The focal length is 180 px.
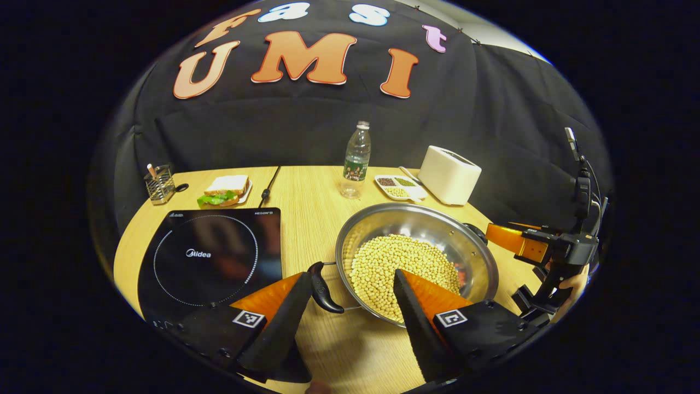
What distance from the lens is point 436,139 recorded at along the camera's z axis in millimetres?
734

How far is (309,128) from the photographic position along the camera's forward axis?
22.00 inches

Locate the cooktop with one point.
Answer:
(213, 257)

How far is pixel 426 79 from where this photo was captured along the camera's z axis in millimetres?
536

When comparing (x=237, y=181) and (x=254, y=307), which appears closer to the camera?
(x=254, y=307)

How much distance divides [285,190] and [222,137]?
1.184 feet

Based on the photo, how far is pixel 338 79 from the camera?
470 mm

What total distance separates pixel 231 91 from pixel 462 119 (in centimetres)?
105.5

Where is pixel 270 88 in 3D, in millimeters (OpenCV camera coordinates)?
(-266, -415, 422)

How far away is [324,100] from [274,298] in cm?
62.4

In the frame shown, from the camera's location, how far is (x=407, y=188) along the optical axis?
0.542 metres

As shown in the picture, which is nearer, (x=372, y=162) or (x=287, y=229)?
(x=287, y=229)

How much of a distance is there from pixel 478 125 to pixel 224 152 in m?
1.284

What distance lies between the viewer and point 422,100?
597 millimetres

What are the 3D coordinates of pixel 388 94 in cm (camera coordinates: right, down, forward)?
(14.7, -45.6, 55.2)

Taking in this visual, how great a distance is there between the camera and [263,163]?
22.93 inches

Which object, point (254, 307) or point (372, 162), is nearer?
point (254, 307)

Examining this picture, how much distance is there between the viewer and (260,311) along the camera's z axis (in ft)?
0.222
